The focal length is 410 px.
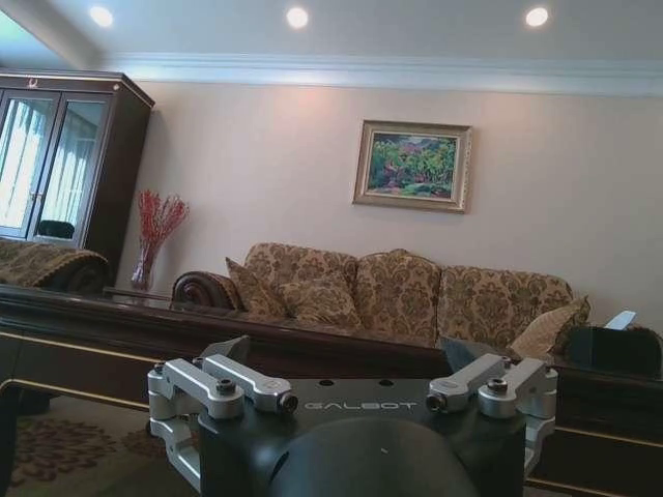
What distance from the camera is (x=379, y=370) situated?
0.75 metres

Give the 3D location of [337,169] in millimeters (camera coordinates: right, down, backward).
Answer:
(84, -631, -3116)

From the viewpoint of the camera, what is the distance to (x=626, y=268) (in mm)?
2659

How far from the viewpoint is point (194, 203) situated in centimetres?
326.3

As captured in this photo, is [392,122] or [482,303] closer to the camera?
[482,303]

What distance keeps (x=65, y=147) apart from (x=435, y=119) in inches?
111.69

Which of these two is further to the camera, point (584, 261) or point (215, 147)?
point (215, 147)

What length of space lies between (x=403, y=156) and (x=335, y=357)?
2509 mm

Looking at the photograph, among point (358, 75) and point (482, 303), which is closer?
point (482, 303)

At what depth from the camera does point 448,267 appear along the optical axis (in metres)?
2.62

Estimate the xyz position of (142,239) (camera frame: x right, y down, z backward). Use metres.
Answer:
(-1.391, -0.089, -3.060)

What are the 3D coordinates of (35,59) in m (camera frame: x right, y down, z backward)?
(-2.504, -1.658, -3.466)

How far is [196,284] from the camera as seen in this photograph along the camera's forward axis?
7.006 feet

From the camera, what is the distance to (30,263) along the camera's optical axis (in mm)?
1611

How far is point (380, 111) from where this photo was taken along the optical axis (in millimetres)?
3140

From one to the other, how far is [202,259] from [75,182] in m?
1.10

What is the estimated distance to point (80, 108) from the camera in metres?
3.11

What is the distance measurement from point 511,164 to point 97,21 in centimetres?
337.9

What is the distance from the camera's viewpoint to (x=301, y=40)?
3116mm

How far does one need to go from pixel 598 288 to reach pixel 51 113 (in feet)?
13.69

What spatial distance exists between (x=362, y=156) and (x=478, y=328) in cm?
150.8
